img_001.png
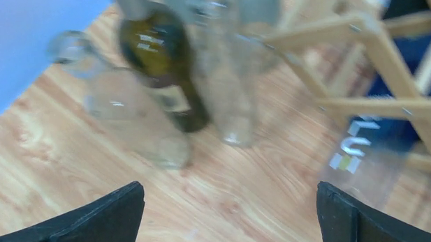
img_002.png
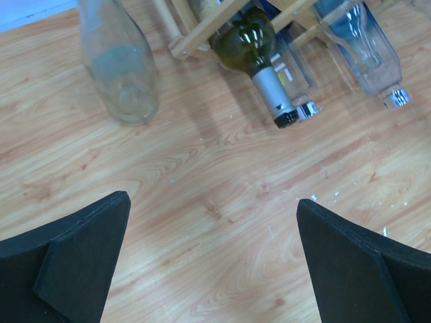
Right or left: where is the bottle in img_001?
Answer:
left
